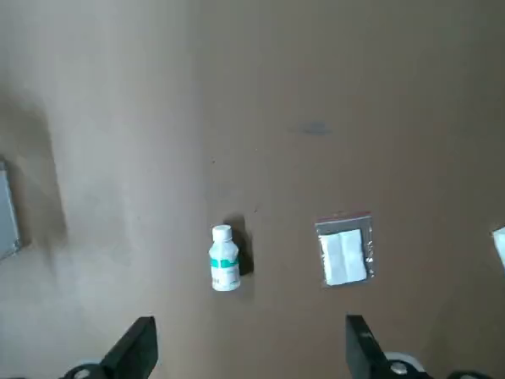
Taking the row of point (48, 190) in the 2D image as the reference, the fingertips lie below it.
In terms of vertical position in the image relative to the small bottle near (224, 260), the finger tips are further down.
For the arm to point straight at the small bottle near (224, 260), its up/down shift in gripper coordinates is 7 cm down.
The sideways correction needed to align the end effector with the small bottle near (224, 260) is 7 cm left.
